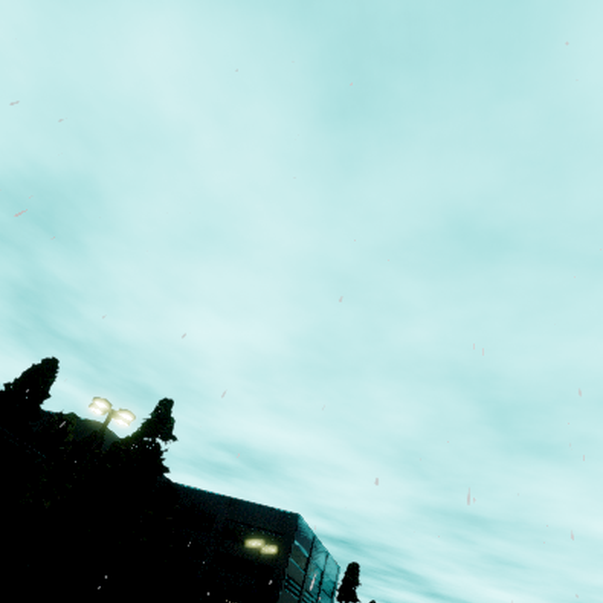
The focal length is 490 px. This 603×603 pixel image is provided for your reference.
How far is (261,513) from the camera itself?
5169cm

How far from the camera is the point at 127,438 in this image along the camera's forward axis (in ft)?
102

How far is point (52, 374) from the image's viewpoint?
115ft

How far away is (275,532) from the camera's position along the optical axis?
165ft

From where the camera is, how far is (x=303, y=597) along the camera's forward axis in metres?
53.4

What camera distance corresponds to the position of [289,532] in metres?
49.7

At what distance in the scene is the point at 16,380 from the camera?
109 ft
